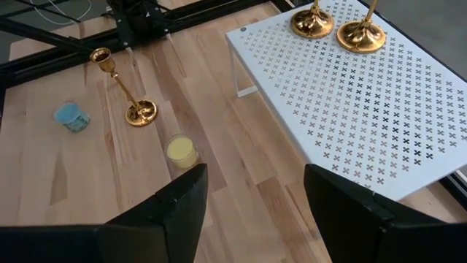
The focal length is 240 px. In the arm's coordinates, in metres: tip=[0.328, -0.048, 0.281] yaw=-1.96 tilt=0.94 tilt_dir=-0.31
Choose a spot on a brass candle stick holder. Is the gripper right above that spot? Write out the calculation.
Brass candle stick holder: at (360, 36)
Going straight down, the gripper lands at: (266, 251)
Error right in the image ≈ 0.154 m
Error up in the image ≈ 0.254 m
Image right, in the arm's axes = (cos(yaw), sin(yaw)) = (cos(-1.96), sin(-1.96)) = (-0.379, -0.925)
Image up, in the arm's axes = (-sin(yaw), cos(yaw)) = (0.925, -0.379)
Move = error right × image right + error up × image up = 0.154 × (-0.379, -0.925) + 0.254 × (0.925, -0.379) = (0.177, -0.239) m
New position = tip + move = (0.328, -0.048) + (0.177, -0.239) = (0.505, -0.287) m
Distance to move = √(0.177² + (-0.239)²) = 0.297 m
Lined up (within 0.02 m)? 0.297 ≥ 0.02, so no
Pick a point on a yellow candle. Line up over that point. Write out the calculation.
Yellow candle: at (182, 153)
Going straight down, the gripper lands at: (266, 251)
Error right in the image ≈ -0.131 m
Error up in the image ≈ 0.146 m
Image right, in the arm's axes = (cos(yaw), sin(yaw)) = (cos(-1.96), sin(-1.96)) = (-0.379, -0.925)
Image up, in the arm's axes = (-sin(yaw), cos(yaw)) = (0.925, -0.379)
Move = error right × image right + error up × image up = -0.131 × (-0.379, -0.925) + 0.146 × (0.925, -0.379) = (0.185, 0.066) m
New position = tip + move = (0.328, -0.048) + (0.185, 0.066) = (0.513, 0.018) m
Distance to move = √(0.185² + 0.066²) = 0.196 m
Lined up before the move (within 0.02 m)? 0.196 ≥ 0.02, so no
